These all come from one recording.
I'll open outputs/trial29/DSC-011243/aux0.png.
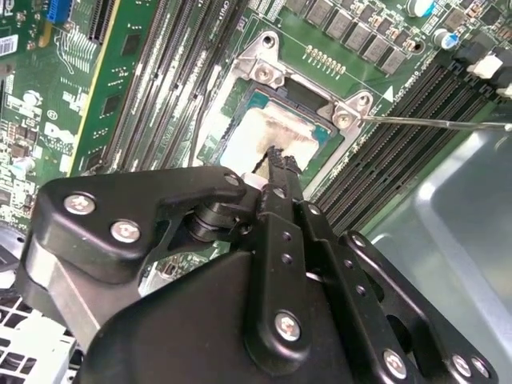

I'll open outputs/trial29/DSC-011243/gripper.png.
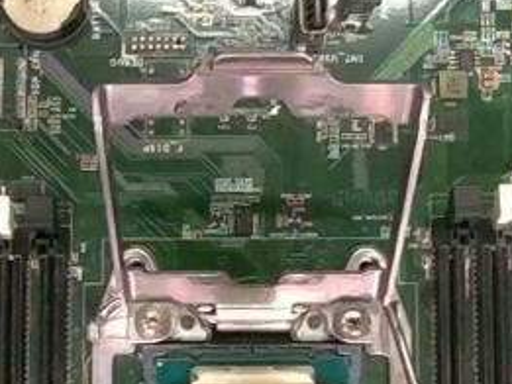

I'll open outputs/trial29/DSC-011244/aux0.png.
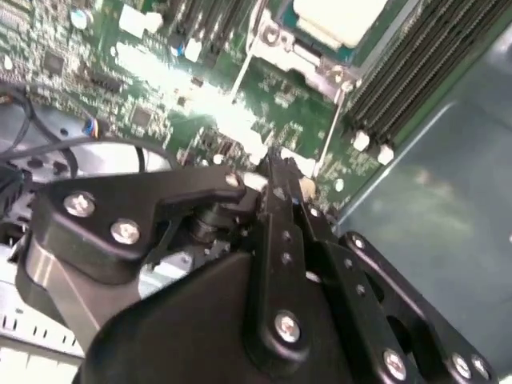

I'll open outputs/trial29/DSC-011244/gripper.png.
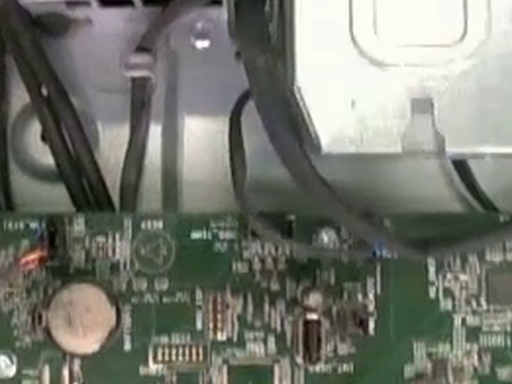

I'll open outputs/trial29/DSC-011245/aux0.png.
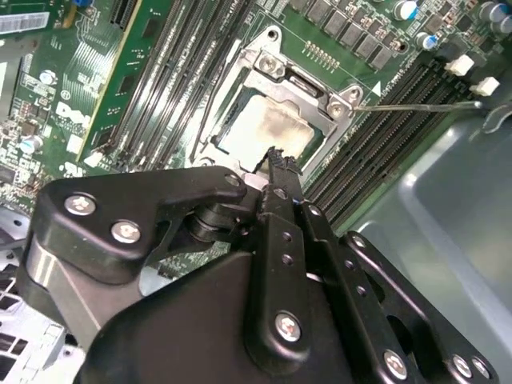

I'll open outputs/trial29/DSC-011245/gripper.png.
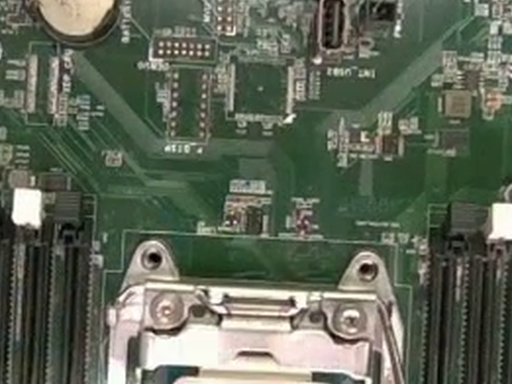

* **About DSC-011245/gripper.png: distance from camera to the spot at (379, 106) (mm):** 205
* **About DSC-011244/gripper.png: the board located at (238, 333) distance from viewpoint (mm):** 227
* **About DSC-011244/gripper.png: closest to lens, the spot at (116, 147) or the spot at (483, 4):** spot at (483, 4)
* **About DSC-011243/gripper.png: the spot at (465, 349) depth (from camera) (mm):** 187
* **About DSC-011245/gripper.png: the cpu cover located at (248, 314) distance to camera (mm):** 197
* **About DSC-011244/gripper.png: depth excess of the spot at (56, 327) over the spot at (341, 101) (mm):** 70
